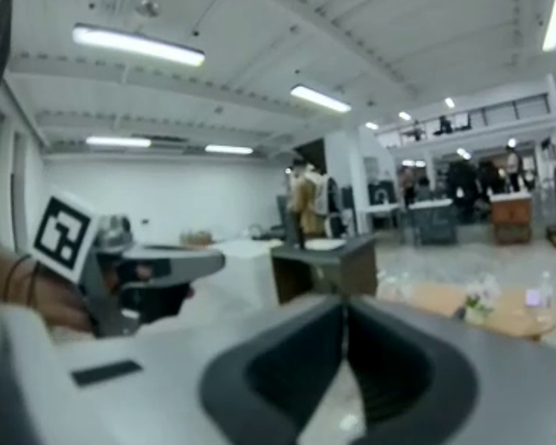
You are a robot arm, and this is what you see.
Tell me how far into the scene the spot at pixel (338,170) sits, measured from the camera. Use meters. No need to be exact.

It's roughly 5.34 meters from the lens.

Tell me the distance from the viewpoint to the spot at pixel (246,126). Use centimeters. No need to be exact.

Close to 501 centimeters.

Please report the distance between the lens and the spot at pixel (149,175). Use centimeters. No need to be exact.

The spot at pixel (149,175) sits about 566 centimeters away.

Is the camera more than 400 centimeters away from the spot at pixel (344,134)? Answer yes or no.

Yes.

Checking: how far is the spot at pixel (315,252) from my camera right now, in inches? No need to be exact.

The camera is 67 inches from the spot at pixel (315,252).

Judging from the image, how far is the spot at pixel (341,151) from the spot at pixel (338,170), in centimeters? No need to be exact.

Around 50 centimeters.

